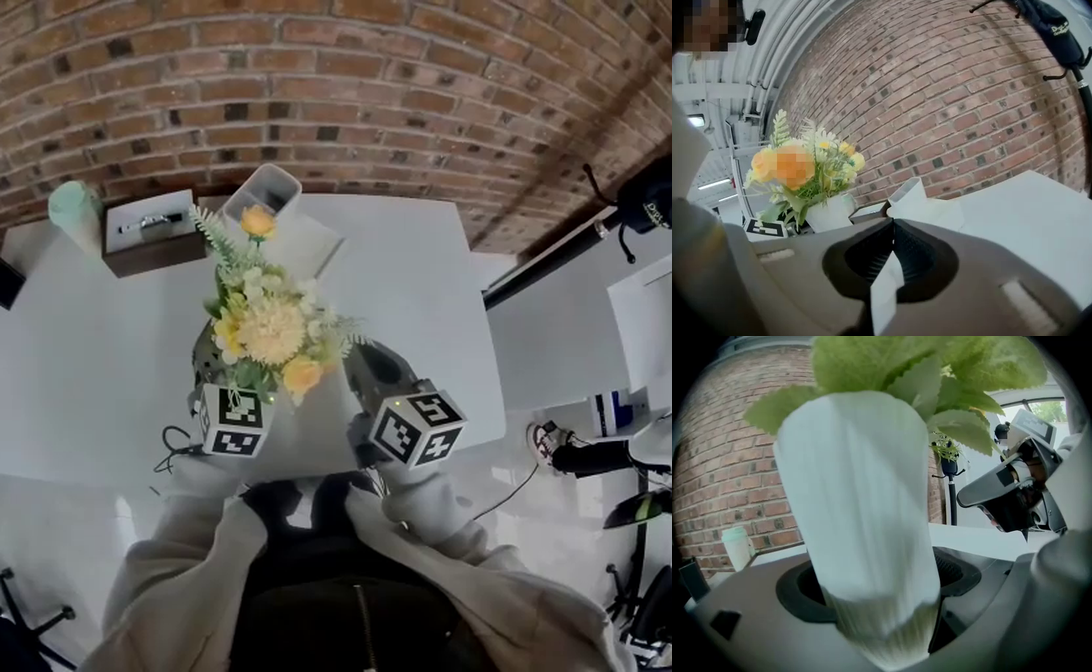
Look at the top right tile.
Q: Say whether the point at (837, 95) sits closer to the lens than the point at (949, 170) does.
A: No.
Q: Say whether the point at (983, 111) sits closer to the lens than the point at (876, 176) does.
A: Yes.
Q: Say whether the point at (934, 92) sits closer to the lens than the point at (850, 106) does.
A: Yes.
